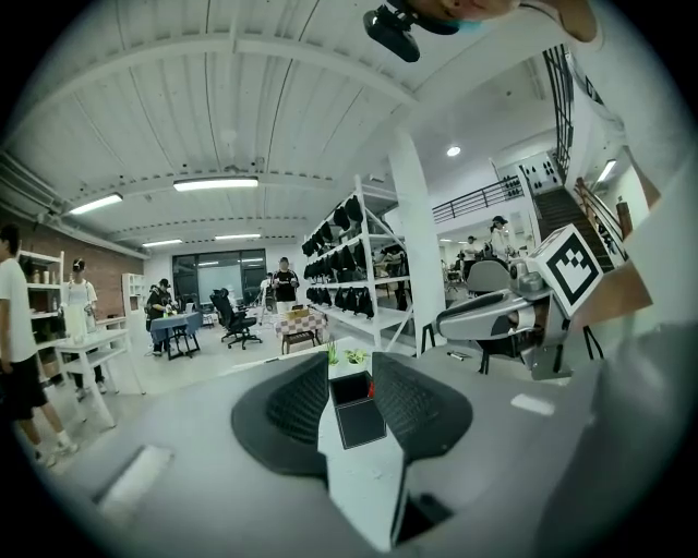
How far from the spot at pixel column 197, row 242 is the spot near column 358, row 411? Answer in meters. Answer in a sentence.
A straight line from the spot near column 358, row 411 to the spot at pixel column 197, row 242 would be 5.83 meters long.
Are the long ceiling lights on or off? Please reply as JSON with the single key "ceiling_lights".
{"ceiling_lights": "on"}
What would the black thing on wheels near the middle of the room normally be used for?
It is an office chair, used for sitting at a desk or table.
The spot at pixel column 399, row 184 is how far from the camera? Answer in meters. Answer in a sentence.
The range from the camera to the spot at pixel column 399, row 184 is 1.51 meters.
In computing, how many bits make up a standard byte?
Eight bits
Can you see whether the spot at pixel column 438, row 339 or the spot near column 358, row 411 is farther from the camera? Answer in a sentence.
Checking the spot at pixel column 438, row 339 against the spot near column 358, row 411, the farther from the camera turns out to be the spot at pixel column 438, row 339.
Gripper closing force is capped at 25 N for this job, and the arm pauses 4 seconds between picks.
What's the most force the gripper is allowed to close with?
25 N
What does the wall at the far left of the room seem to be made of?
It seems to be made of reddish-brown brick.
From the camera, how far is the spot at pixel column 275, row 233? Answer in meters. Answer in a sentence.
From where the picture was taken, the spot at pixel column 275, row 233 is about 4.65 meters away.
